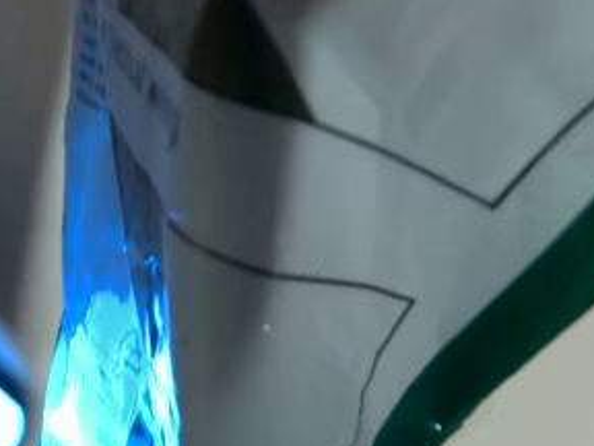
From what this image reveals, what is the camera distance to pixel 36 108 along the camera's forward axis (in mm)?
172

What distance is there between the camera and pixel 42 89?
6.65 inches

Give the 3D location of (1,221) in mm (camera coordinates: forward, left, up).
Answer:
(195, 90, 0)

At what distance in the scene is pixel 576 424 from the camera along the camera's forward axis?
207mm

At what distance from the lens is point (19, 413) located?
0.178 m

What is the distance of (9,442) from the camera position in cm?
17.4

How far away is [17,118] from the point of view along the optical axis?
17.5cm

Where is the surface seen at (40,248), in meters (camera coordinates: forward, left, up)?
(0.198, 0.079, -0.008)

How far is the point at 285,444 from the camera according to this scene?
6.1cm

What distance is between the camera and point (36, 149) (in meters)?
0.179

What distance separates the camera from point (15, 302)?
0.693 ft
